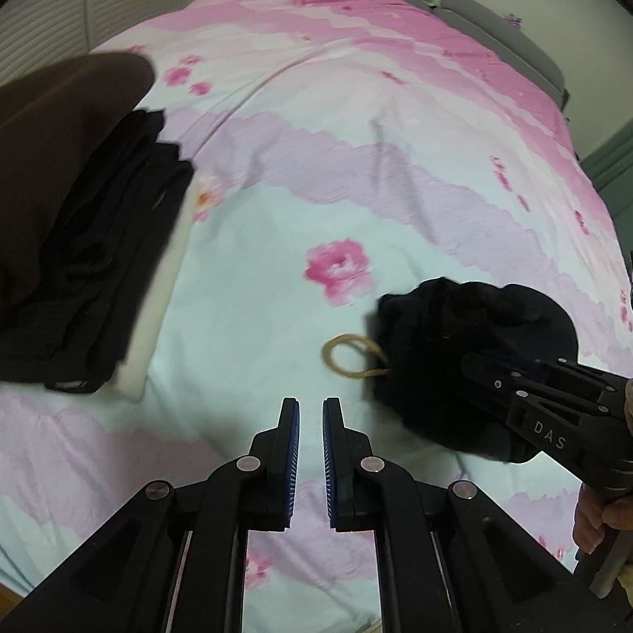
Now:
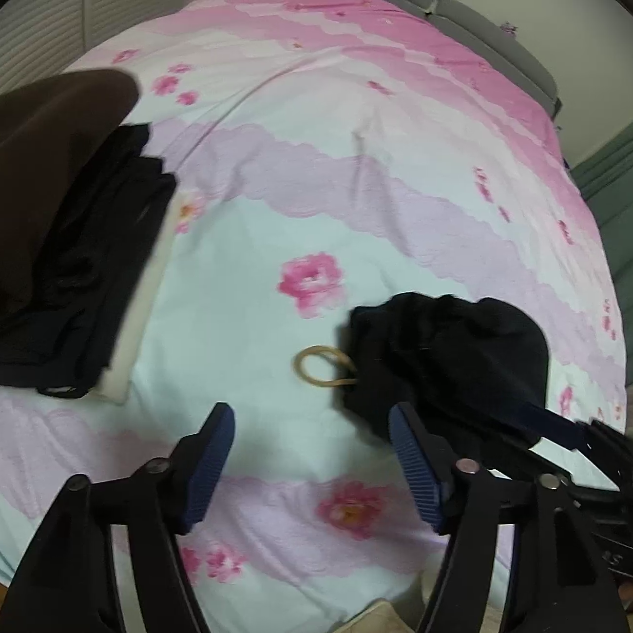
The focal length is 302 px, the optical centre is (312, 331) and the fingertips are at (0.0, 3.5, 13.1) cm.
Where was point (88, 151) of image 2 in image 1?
[102, 133]
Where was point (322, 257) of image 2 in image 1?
[348, 244]
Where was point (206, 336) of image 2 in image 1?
[230, 327]
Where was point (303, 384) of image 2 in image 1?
[333, 376]
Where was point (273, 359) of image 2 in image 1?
[301, 349]
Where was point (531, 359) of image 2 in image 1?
[557, 347]
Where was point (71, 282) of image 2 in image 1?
[83, 269]
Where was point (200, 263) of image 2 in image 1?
[221, 251]
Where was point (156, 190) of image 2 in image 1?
[172, 177]
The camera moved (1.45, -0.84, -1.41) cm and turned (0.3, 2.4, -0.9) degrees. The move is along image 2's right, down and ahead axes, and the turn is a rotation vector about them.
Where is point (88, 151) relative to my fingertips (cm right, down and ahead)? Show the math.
In image 1: (102, 133)
Lens distortion: too large to triangulate
Depth ≈ 14.0 cm
Right of the camera ≈ -15.9 cm
Down from the camera ≈ -12.8 cm
From the fingertips = (right, down, depth) − fingertips = (-15.9, -12.8, 14.0) − (0.0, 3.5, 13.1) = (-15.9, -16.3, 0.9) cm
If I closed now, would that point be between the fingertips? no
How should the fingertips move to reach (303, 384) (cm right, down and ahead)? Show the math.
In image 1: (333, 376)
Lens distortion: small
Corrected for the turn = (333, 376) rotated by (-0.3, -2.4, 0.9) degrees = (320, 378)
Disparity in x = 320 − 303 = 17 px
Pixels from centre = 320 − 312 = 8 px
Depth = (focal length × move right − pixels from centre × move ahead) ÷ disparity = (302 × 1.45 − 8 × (-1.41)) ÷ 17 = (437.9 − (-11.28)) ÷ 17 = 449.18 ÷ 17 = 26.4 cm
Right of the camera = (x − centre x) × depth ÷ focal length = (303 − 312) × 26.4 ÷ 302 = -0.8 cm
Down from the camera = (y − centre y) × depth ÷ focal length = (384 − 331) × 26.4 ÷ 302 = 4.6 cm
From the fingertips = (right, down, depth) − fingertips = (-0.8, 4.6, 26.4) − (0.0, 3.5, 13.1) = (-0.8, 1.1, 13.3) cm
If I closed now, would that point be between the fingertips? no
